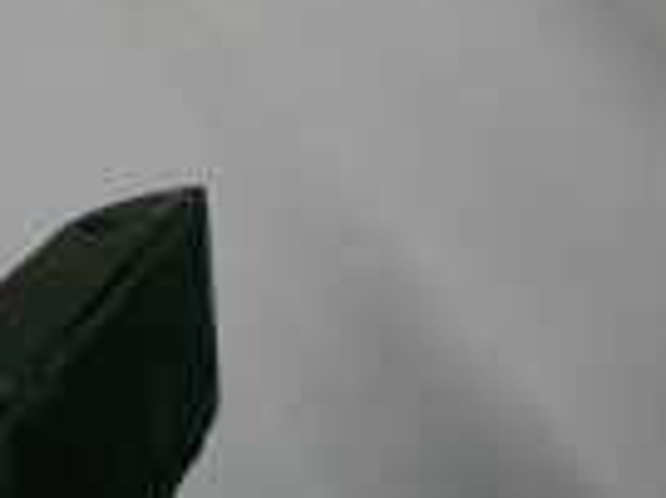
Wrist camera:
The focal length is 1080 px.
The estimated depth of the point at x=589, y=298 from the camera is 5.3 in.
The picture puts the point at x=525, y=313 at a depth of 5.3 in.
Between the point at x=170, y=342 and the point at x=387, y=17, the one that comes first in depth is the point at x=170, y=342.
Out of the point at x=32, y=451 and the point at x=609, y=377, the one further from the camera is the point at x=609, y=377.
Along the camera's viewing axis, the point at x=263, y=165 is 6.0 in out.
